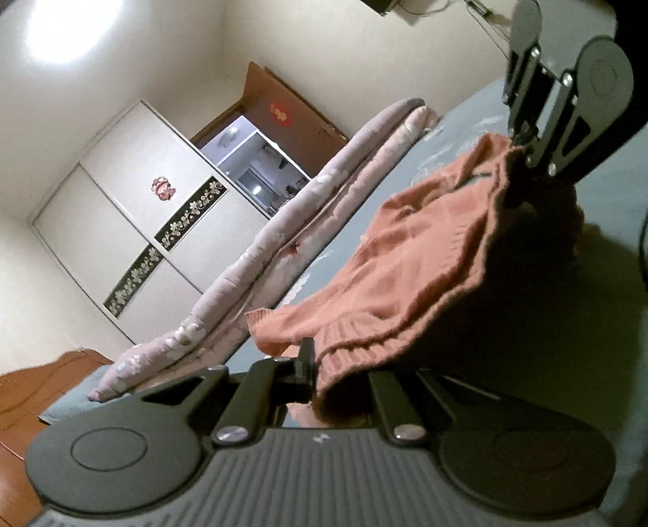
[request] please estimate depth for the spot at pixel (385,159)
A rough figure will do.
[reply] 107 cm
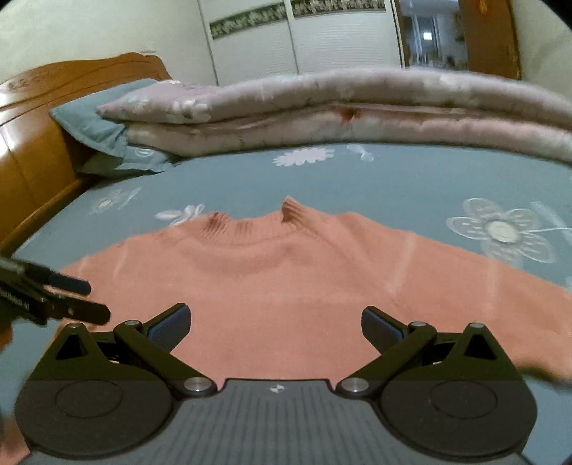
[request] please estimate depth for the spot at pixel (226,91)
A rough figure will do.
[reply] 63 cm
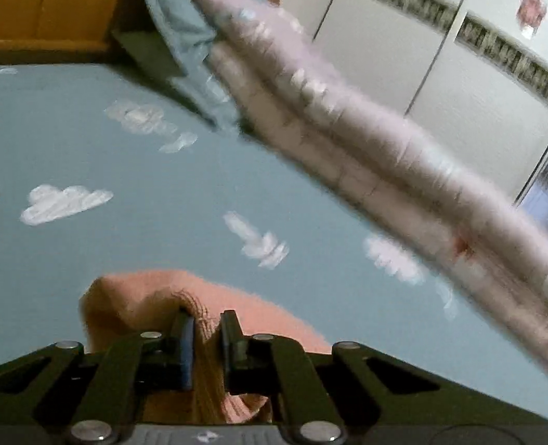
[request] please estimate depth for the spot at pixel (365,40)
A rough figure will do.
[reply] 212 cm
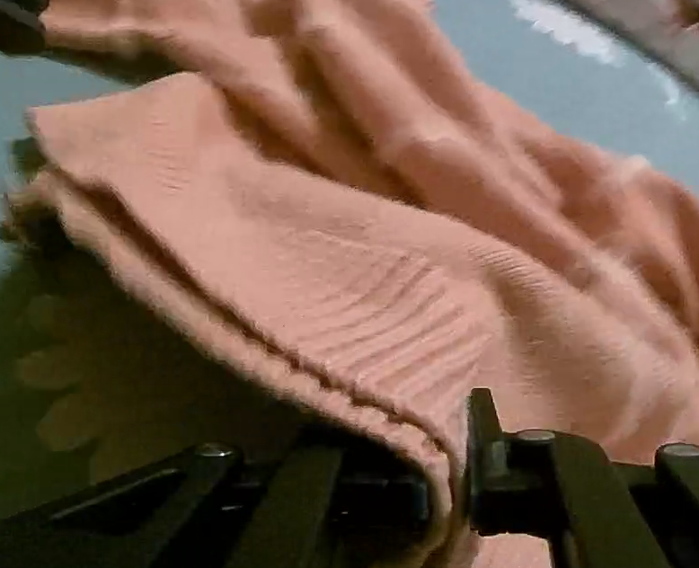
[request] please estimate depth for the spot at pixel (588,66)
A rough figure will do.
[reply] 62 cm
